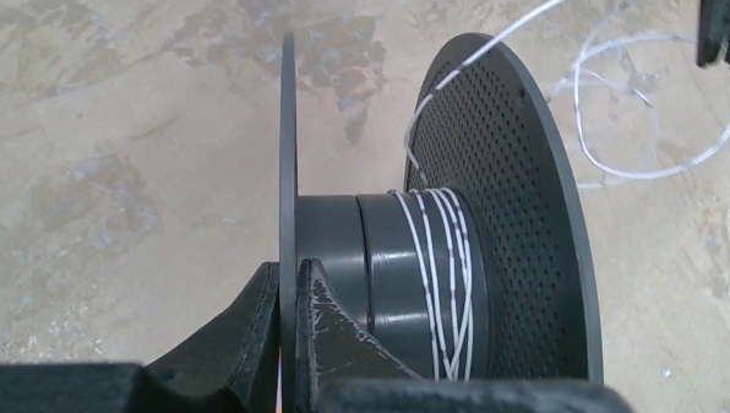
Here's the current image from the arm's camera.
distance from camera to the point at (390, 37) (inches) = 16.9
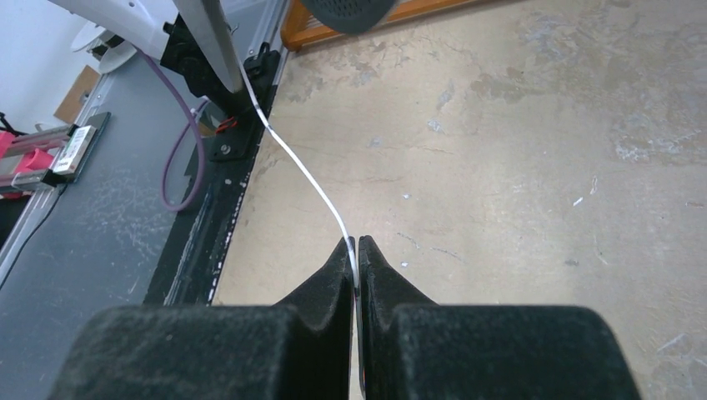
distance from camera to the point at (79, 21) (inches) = 96.9
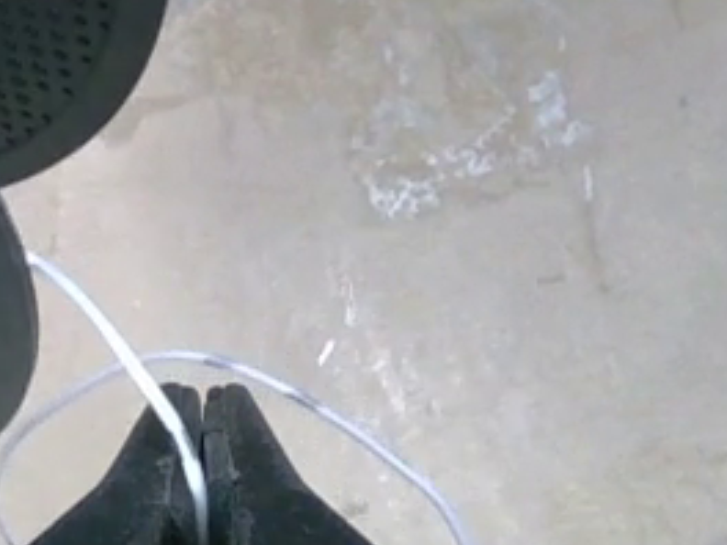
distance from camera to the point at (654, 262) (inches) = 14.9
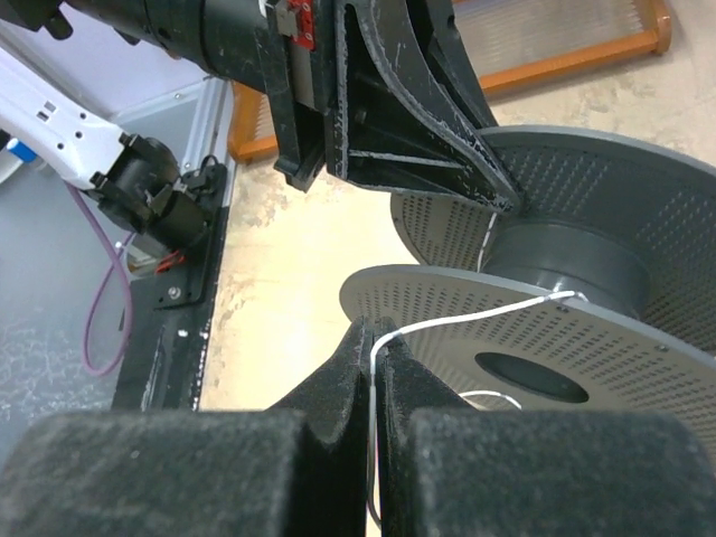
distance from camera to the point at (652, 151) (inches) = 6.3
